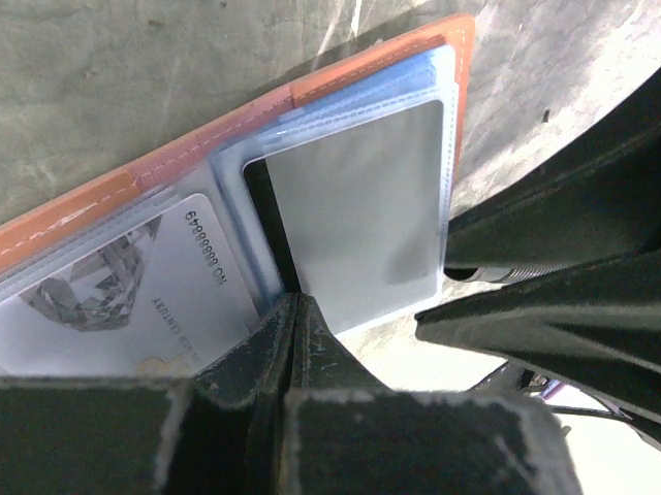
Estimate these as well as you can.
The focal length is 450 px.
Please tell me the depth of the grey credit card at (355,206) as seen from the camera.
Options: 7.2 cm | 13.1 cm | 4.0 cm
13.1 cm
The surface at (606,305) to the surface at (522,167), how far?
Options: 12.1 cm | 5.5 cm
12.1 cm
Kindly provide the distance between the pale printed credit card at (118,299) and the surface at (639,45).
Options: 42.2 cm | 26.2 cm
26.2 cm
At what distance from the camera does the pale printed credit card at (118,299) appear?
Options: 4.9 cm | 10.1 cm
10.1 cm
